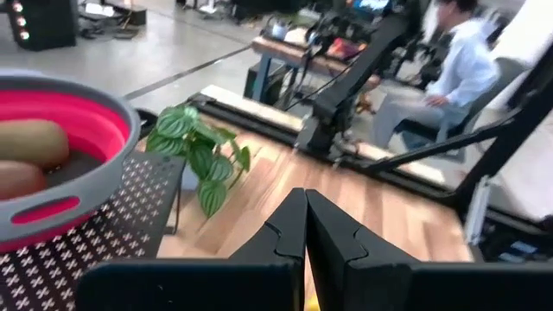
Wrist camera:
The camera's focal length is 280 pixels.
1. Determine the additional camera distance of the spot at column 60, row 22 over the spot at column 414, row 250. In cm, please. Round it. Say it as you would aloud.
Two hundred twenty-six centimetres.
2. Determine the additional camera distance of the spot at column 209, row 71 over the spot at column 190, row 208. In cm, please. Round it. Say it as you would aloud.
Two hundred eighty-two centimetres.
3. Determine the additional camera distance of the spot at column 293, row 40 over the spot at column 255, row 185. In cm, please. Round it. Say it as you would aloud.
One hundred twenty centimetres.
